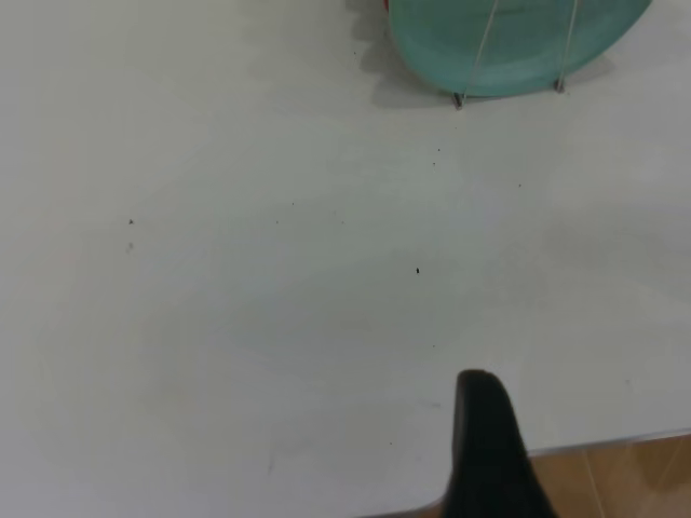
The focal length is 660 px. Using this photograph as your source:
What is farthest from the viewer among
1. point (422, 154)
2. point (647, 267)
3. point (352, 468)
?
point (422, 154)

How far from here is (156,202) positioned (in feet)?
1.655

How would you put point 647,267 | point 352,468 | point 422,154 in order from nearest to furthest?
point 352,468 → point 647,267 → point 422,154

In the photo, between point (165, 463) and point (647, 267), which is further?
point (647, 267)

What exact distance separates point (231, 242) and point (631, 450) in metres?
0.303

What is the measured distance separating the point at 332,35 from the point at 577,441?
1.256 ft

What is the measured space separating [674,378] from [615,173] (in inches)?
6.30

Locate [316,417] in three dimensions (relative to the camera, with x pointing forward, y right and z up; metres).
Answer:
(0.427, -0.023, -0.097)

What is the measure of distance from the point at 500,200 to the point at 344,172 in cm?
12.0

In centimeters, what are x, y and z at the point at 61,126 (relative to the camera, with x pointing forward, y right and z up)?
(54.0, -23.6, 11.3)

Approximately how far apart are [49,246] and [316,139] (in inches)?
8.50

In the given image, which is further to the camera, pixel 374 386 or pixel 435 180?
pixel 435 180

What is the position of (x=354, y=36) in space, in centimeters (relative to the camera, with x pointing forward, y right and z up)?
(57.4, 0.2, 19.9)

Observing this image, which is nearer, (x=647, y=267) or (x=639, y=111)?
(x=647, y=267)

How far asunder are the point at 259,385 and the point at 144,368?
0.079 m

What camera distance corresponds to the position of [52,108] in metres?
0.549

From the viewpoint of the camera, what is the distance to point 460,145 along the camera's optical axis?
0.519 metres

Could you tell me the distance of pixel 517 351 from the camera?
44.2cm

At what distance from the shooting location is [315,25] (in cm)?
58.1

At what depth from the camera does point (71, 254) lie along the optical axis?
1.598ft

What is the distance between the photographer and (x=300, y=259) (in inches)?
18.82

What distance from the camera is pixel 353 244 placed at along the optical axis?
1.581ft

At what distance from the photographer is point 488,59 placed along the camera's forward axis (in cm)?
51.6
